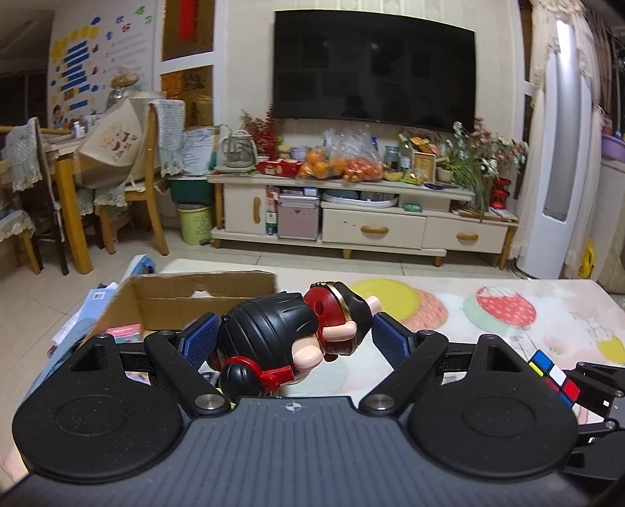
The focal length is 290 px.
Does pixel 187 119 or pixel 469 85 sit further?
pixel 187 119

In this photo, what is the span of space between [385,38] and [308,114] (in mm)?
648

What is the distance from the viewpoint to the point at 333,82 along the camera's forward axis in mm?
1413

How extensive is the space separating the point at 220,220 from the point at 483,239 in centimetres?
147.5

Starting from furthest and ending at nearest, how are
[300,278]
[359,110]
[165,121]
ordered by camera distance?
[359,110] > [165,121] > [300,278]

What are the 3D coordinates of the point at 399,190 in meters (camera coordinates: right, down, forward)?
(0.492, -0.282, 1.372)

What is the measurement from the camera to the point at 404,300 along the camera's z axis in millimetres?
435

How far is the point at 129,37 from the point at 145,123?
1.012 metres

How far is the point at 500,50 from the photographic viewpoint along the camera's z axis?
1180mm

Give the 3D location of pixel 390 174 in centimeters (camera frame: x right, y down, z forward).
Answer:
(45.9, -37.5, 141.6)

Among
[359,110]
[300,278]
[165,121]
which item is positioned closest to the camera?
[300,278]

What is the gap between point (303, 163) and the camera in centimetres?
140.9

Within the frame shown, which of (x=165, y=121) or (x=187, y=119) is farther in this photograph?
(x=187, y=119)

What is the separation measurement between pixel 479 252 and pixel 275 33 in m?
1.744

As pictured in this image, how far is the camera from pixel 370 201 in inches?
56.26

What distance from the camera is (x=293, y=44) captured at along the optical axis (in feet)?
4.403

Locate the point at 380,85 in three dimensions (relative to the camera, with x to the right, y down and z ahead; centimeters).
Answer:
(44.0, -89.3, 138.7)

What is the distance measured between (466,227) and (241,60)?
1.582 m

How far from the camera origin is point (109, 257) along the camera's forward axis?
1437mm

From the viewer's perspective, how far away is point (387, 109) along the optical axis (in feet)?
4.729

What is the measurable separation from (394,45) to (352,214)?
39.55 inches

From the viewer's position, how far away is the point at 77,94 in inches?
61.23
